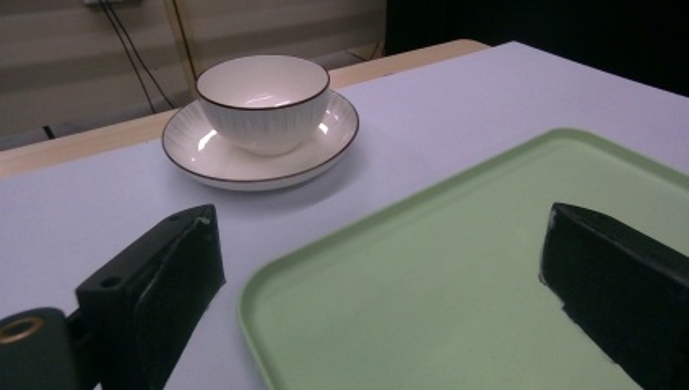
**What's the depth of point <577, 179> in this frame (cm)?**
31.9 cm

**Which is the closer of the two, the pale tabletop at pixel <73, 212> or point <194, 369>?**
point <194, 369>

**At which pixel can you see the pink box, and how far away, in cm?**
pink box not visible

